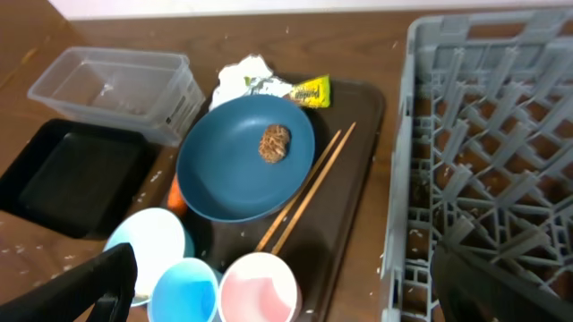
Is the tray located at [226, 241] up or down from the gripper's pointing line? down
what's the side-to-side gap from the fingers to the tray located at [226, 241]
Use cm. 8.0 to the left
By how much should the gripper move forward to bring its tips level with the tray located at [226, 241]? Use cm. 24.0
